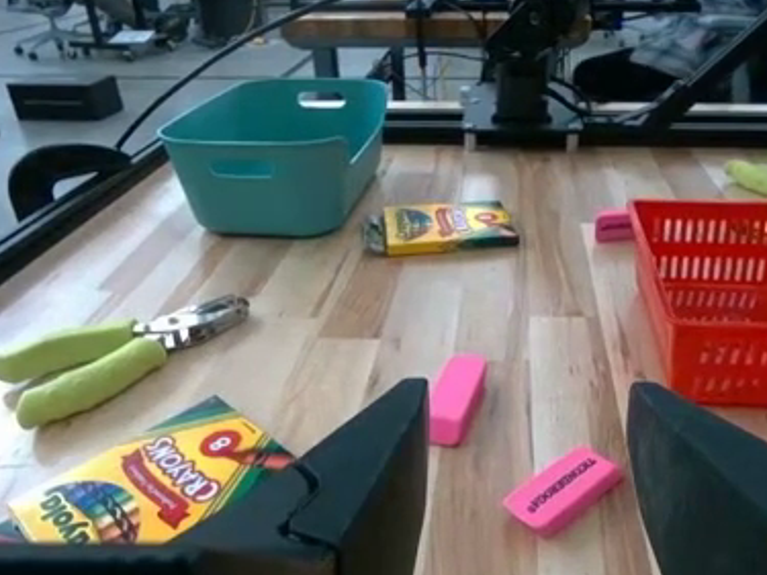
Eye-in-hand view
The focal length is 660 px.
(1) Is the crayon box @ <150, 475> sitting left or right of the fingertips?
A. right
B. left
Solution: B
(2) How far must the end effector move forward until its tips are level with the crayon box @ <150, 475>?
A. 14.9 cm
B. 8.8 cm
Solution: A
